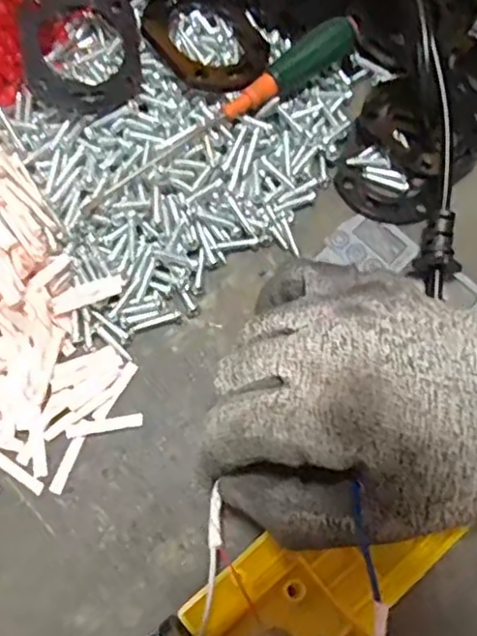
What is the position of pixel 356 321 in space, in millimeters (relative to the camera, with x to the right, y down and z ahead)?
(37, 1, 204)

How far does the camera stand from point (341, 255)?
0.294m

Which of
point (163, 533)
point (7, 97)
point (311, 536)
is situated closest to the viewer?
point (311, 536)

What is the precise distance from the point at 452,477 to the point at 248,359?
0.075 m

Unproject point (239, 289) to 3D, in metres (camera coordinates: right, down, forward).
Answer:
(0.000, -0.013, 0.287)

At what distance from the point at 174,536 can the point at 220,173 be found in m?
0.158

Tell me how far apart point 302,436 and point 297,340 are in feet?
0.110

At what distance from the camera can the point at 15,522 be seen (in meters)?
0.251

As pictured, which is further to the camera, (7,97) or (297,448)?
(7,97)

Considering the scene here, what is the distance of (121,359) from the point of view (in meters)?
0.273

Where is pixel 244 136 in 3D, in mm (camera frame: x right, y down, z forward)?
(3, -81, 293)

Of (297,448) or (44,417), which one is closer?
(297,448)

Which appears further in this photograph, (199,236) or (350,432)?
(199,236)

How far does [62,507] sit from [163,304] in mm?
93

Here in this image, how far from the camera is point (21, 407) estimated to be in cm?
26.1

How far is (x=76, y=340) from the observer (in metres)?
0.275

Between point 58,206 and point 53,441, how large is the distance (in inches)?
3.89

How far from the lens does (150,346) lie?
0.918 ft

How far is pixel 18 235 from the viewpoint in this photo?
0.265 metres

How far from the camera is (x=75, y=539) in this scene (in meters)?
0.250

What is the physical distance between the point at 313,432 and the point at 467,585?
0.363 ft

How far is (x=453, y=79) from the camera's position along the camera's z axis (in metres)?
0.322

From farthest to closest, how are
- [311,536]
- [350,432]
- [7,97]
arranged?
[7,97] > [311,536] > [350,432]
